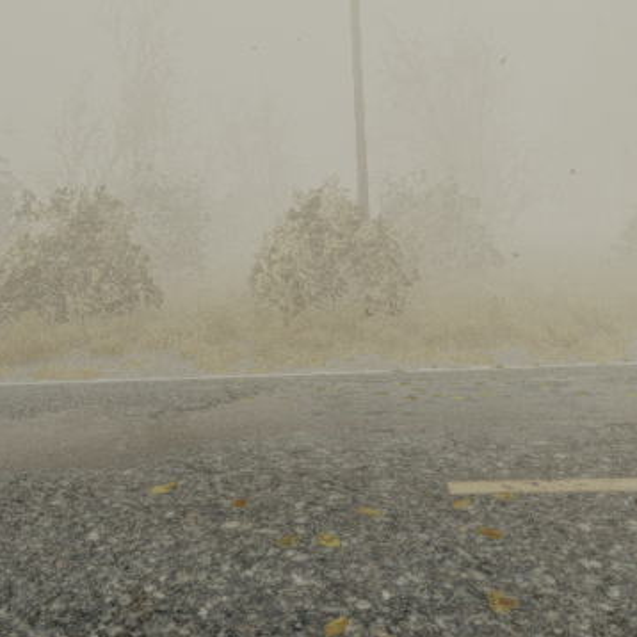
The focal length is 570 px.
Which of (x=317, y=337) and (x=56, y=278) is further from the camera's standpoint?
(x=56, y=278)

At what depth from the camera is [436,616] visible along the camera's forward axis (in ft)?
10.0

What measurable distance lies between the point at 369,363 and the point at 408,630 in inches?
239

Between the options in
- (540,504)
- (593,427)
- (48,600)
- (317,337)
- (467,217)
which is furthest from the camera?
(467,217)

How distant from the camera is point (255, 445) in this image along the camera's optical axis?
17.0ft

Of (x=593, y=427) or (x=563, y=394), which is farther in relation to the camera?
(x=563, y=394)

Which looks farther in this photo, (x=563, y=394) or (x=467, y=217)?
(x=467, y=217)

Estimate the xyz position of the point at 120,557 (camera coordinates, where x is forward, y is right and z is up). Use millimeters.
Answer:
(3560, -1198, -1401)

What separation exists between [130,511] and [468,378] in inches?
180

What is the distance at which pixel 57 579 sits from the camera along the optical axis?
3370 millimetres

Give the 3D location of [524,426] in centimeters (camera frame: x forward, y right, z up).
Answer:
(549, 184, -93)

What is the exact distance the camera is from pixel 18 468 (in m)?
4.81

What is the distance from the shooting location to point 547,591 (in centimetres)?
323

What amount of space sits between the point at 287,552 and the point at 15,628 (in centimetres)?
146

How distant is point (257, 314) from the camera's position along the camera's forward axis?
1147 cm

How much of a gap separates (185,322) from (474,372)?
6.72 m

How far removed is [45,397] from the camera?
23.0 feet

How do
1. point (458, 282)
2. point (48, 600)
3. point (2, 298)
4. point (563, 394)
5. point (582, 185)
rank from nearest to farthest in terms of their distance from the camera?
point (48, 600) → point (563, 394) → point (2, 298) → point (458, 282) → point (582, 185)

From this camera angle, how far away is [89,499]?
4261 mm

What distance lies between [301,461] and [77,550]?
5.93 ft

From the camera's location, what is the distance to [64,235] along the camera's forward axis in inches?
477

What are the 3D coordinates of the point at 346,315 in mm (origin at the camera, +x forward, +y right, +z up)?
(10550, 472, 104)

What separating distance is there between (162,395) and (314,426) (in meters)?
2.23
